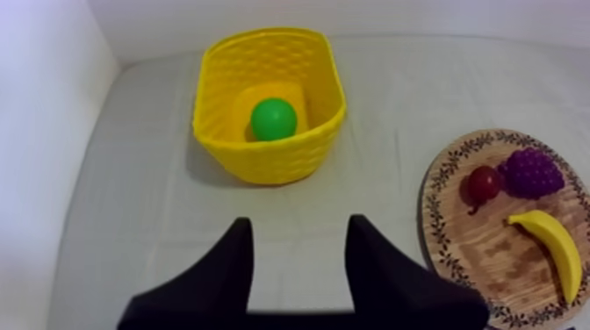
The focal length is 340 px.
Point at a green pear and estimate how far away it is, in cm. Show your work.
Location: (275, 118)
Endpoints: (250, 121), (296, 116)
Apparent size = sqrt((296 - 250)^2 + (121 - 116)^2) = 46 px
True size: about 6.6 cm
Depth = focal length * true size / apparent size = 340 * 6.6 / 46 = 48.8 cm
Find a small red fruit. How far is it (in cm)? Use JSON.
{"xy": [483, 182], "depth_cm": 40.2}
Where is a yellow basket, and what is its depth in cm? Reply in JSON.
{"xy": [263, 161], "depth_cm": 41.9}
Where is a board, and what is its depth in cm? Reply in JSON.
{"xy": [478, 250], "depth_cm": 39.7}
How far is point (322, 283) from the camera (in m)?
0.405
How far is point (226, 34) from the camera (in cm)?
65.2
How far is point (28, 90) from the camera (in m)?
0.408
